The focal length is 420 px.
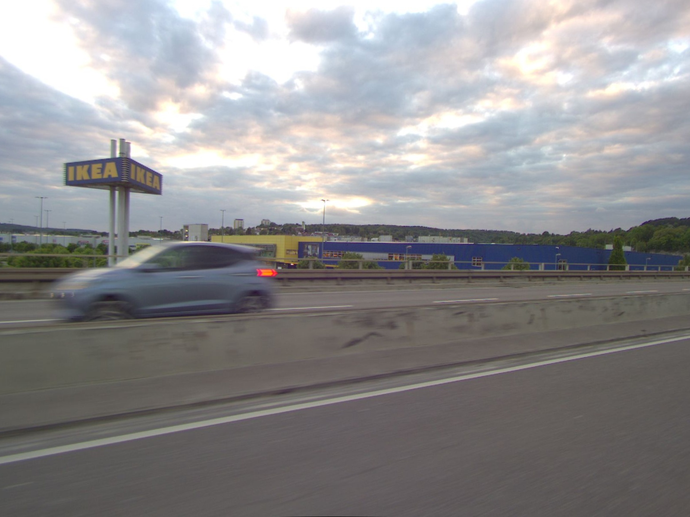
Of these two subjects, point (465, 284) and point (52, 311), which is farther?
point (465, 284)

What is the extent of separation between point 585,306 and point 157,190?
216 ft

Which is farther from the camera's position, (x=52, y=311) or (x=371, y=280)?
(x=371, y=280)

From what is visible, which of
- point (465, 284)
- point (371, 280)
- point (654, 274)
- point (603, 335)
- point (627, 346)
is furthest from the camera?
point (654, 274)

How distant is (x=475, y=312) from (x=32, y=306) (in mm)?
9664

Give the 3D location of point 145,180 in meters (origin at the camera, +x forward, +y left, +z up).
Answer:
(59.85, 28.38, 10.65)

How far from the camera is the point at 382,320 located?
6.34m

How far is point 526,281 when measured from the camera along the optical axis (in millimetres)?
22652

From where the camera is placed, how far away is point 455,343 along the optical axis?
699cm

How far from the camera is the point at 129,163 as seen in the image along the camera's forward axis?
54860mm

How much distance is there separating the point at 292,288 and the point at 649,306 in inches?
358

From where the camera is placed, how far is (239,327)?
5225 millimetres

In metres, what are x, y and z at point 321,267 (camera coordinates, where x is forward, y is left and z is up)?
(8.85, 0.48, -0.18)

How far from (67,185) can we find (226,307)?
6506cm

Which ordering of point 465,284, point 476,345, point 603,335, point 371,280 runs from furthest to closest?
point 465,284, point 371,280, point 603,335, point 476,345

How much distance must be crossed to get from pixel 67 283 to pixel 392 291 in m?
11.1

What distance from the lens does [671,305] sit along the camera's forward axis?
11.5 meters

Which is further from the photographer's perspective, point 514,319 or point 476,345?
point 514,319

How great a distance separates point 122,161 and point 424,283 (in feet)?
163

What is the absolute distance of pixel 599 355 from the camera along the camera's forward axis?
708 centimetres

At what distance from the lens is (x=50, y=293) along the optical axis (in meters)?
11.4

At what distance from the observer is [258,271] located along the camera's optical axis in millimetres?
8052

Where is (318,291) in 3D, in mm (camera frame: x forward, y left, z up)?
(8973, 558, -678)
